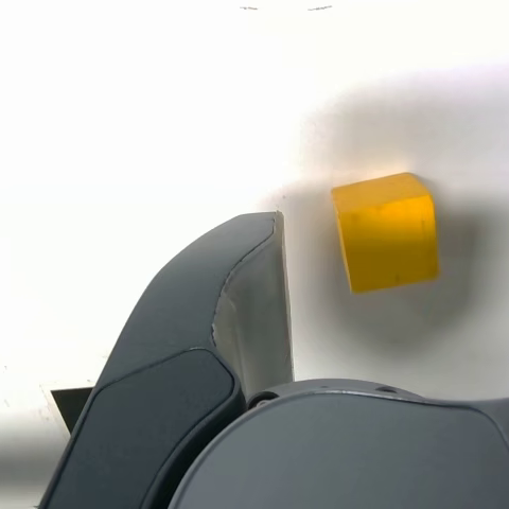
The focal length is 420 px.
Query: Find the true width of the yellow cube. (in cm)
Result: 4.1 centimeters.
